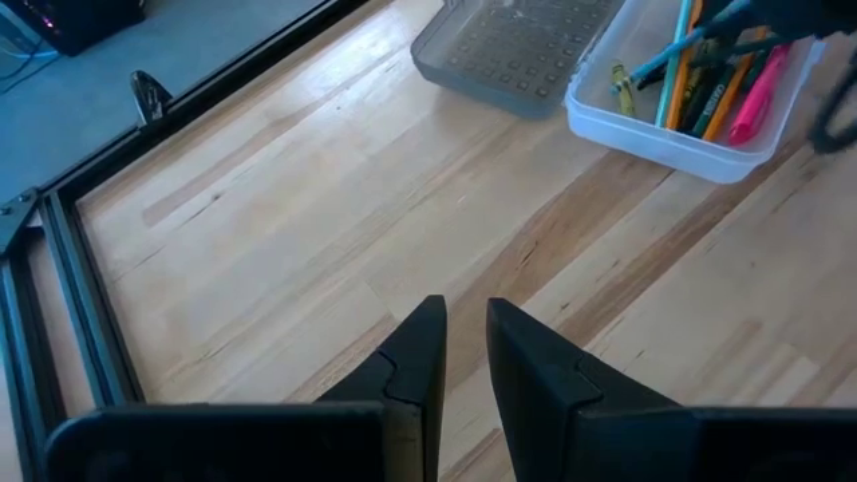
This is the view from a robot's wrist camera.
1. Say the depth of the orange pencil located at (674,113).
roughly 30.9 cm
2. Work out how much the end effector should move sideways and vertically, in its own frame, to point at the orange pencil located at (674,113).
right: 16.3 cm, up: 3.9 cm
